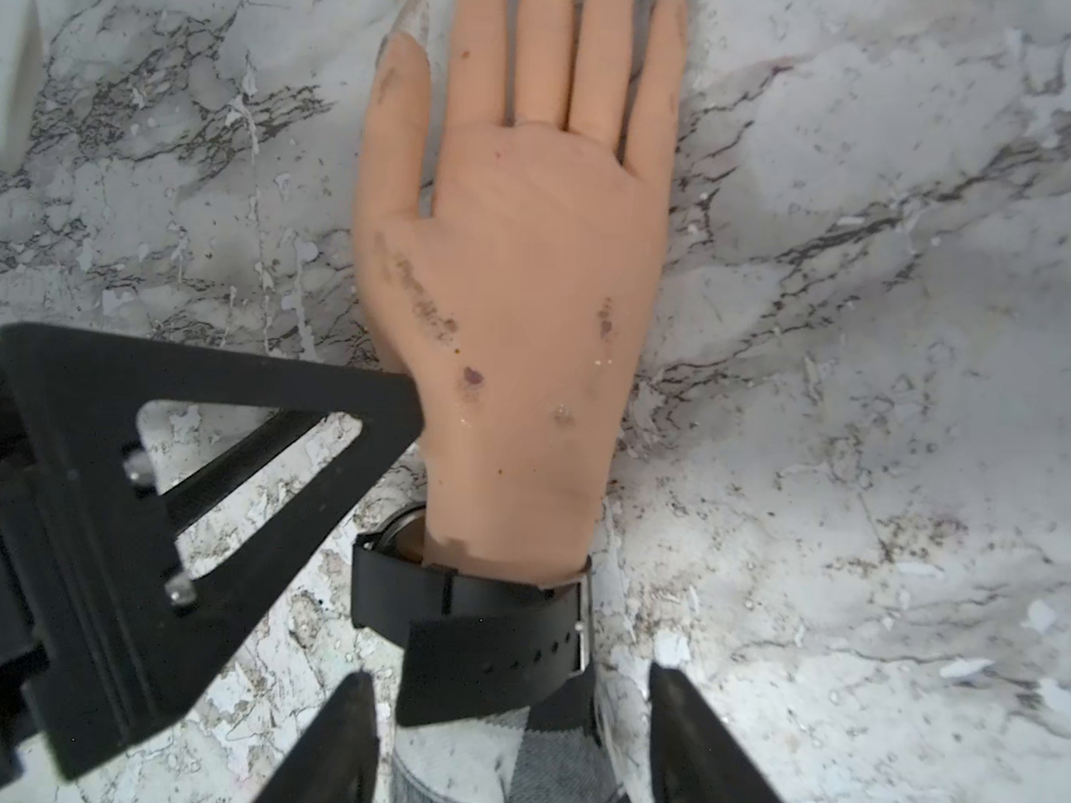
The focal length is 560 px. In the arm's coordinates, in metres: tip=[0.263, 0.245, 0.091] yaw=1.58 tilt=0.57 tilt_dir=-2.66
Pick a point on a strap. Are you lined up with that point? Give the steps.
Strap: pixel (491, 637)
Going straight down, the gripper lands at: (549, 620)
Error right in the image: about -0.012 m
Error up in the image: about -0.002 m
Image right, in the arm's axes = (cos(yaw), sin(yaw)) = (cos(1.58), sin(1.58)) = (-0.009, 1.000)
Image up, in the arm's axes = (-sin(yaw), cos(yaw)) = (-1.000, -0.009)
Move = error right * image right + error up * image up = -0.012 * (-0.009, 1.000) + (-0.002) * (-1.000, -0.009) = (0.002, -0.012) m
Target = tip + move = (0.263, 0.245) + (0.002, -0.012) = (0.265, 0.233) m
Distance to move = sqrt(0.002^2 + (-0.012)^2) = 0.012 m
Lined up (within 0.02 m)? 0.012 < 0.02, so yes
